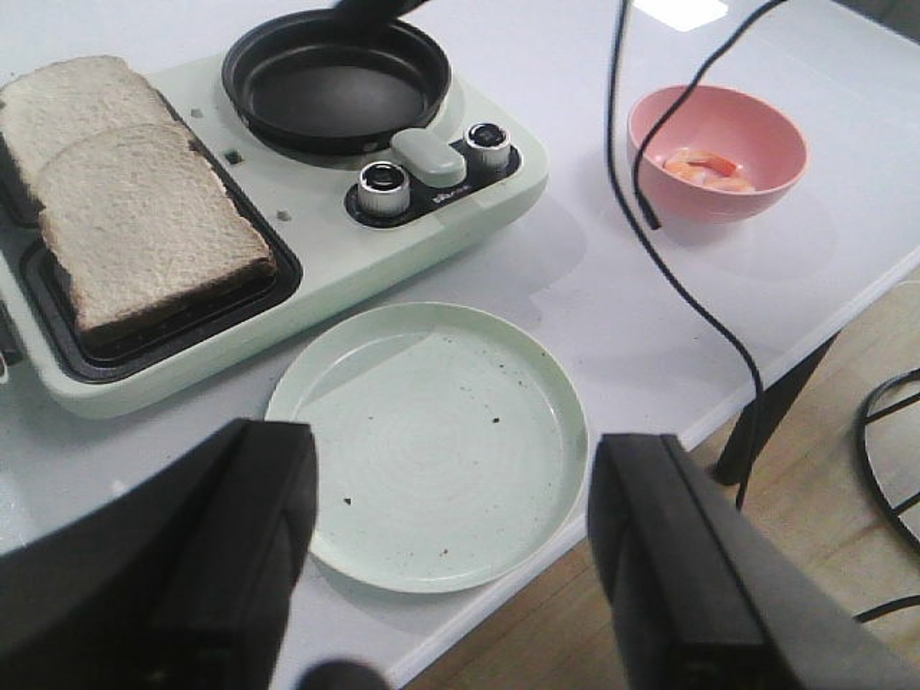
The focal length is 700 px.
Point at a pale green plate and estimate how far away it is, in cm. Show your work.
Location: (449, 424)
Edge pixels: (388, 306), (481, 583)
Apparent span = sqrt((481 - 388)**2 + (583 - 306)**2) = 292 px
Actual span ~ 18.1 cm
Depth = focal length * actual span / apparent span = 700 * 18.1 / 292 = 43.4 cm
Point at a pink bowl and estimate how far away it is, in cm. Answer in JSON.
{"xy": [720, 121], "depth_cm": 58.8}
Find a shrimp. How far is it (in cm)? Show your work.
Location: (705, 168)
Edge pixels: (667, 159), (748, 179)
Apparent span = sqrt((748 - 667)**2 + (179 - 159)**2) = 83 px
Actual span ~ 6.5 cm
Depth = focal length * actual span / apparent span = 700 * 6.5 / 83 = 54.8 cm
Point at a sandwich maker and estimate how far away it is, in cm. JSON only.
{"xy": [352, 223], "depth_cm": 45.1}
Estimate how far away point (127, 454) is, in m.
0.404
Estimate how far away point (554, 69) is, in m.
0.681
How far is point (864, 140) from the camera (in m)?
0.638
